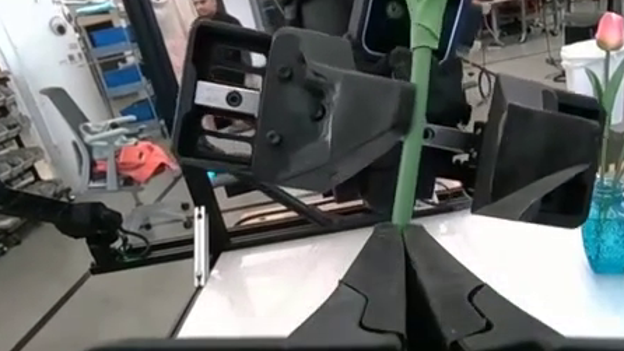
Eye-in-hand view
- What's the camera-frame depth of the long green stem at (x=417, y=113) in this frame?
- about 13.6 centimeters
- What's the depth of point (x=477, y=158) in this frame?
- about 19.9 centimeters
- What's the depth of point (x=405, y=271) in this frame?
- about 8.0 centimeters
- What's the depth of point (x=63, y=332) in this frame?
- about 230.9 centimeters
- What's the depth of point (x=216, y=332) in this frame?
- about 69.4 centimeters
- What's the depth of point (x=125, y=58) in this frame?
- about 478.0 centimeters
